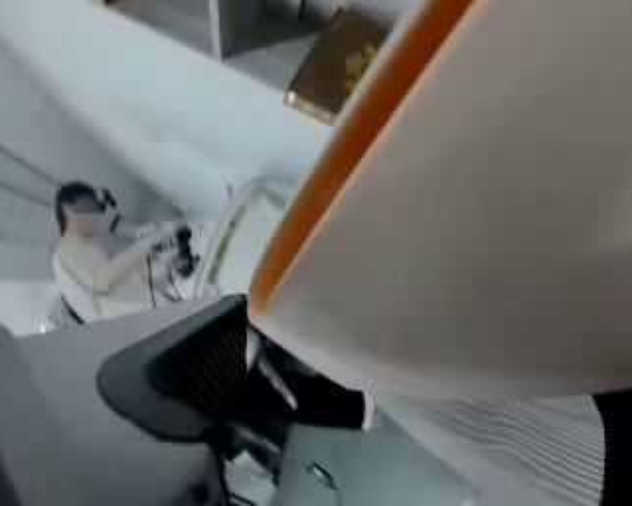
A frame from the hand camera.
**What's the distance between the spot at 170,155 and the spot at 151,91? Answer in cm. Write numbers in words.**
Seventy-seven centimetres

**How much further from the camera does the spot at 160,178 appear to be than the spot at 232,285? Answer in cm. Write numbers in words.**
One hundred sixty-five centimetres

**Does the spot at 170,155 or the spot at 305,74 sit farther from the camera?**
The spot at 170,155

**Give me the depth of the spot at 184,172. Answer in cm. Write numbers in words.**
One hundred ninety-two centimetres

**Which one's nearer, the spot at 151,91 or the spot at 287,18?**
The spot at 287,18

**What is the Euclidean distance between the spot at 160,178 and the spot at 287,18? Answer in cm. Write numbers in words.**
Two hundred fifty-eight centimetres

